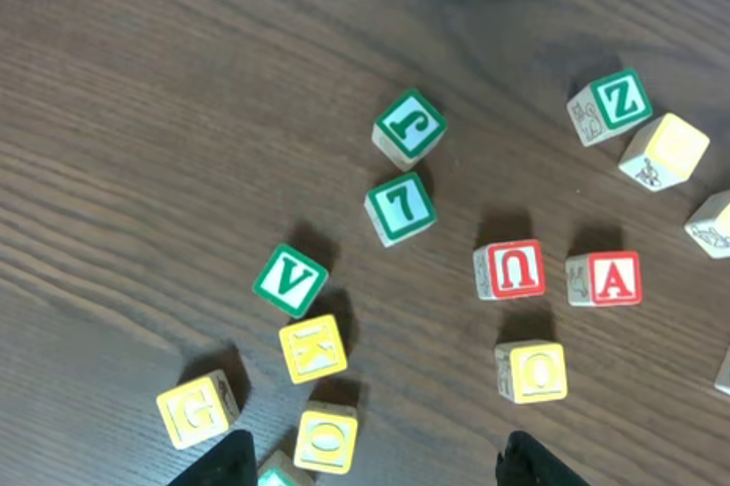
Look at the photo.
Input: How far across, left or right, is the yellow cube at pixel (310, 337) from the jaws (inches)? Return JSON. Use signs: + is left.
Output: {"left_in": 1.3}
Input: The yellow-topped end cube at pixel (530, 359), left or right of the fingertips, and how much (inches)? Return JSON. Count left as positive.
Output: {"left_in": -3.4}
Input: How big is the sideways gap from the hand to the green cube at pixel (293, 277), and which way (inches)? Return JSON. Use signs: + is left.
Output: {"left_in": 1.7}
